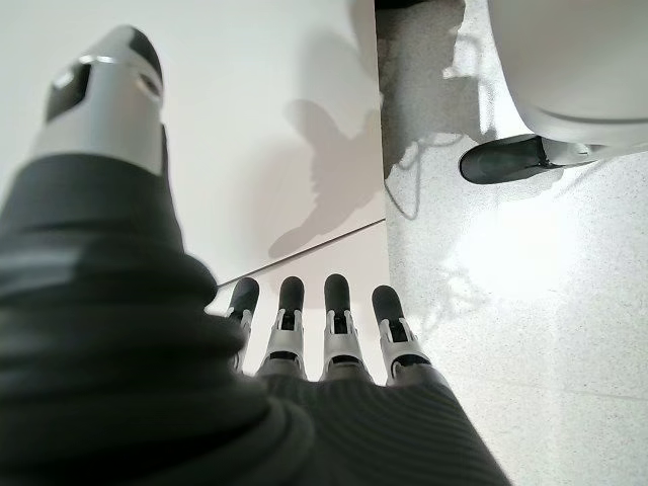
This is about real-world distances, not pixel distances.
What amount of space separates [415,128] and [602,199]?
296 millimetres

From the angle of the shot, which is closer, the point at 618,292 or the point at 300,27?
the point at 300,27

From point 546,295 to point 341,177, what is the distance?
0.424 m

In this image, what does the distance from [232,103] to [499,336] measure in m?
0.595

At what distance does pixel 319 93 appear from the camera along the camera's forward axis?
0.314 meters

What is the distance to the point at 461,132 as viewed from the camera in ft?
1.809

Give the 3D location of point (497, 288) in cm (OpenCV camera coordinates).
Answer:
(33.5, 10.7, 55.5)

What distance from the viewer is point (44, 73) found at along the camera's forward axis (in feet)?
0.354

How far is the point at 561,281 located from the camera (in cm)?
51.8

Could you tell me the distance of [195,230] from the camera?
0.165 metres

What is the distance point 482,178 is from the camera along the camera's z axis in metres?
0.518

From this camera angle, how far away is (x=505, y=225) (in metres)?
0.541

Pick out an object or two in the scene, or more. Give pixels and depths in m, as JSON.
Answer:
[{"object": "speckled floor", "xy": [528, 355], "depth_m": 0.547}]

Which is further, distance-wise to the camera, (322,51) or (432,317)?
(432,317)

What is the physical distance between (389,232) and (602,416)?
0.431 meters

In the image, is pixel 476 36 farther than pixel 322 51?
Yes

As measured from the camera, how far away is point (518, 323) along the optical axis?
54.8 cm

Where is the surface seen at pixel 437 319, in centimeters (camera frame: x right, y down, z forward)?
(25.3, 17.5, 60.2)
